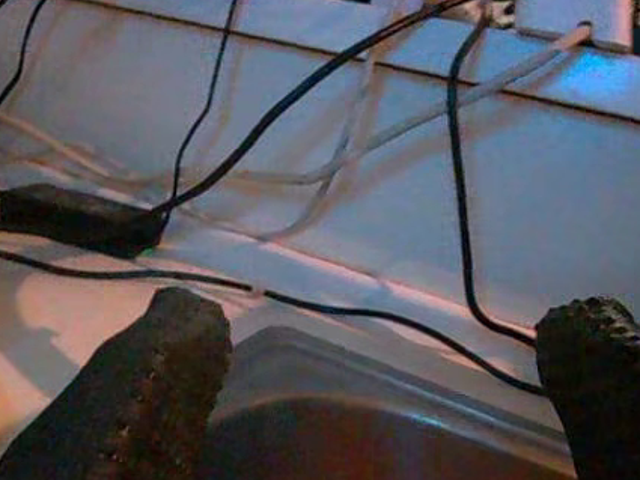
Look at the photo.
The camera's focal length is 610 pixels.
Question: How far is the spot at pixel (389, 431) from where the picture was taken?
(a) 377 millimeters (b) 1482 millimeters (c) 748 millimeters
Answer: (a)

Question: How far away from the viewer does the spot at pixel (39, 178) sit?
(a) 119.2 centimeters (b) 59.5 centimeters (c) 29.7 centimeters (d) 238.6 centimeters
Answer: (b)

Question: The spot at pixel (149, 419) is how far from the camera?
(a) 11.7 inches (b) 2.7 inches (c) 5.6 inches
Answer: (b)

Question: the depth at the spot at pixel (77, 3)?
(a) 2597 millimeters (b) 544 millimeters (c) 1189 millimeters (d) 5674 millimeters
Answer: (b)

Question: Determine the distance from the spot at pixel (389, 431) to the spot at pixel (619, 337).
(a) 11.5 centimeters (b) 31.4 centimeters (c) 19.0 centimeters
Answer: (b)

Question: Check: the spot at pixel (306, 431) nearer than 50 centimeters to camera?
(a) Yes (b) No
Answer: (a)

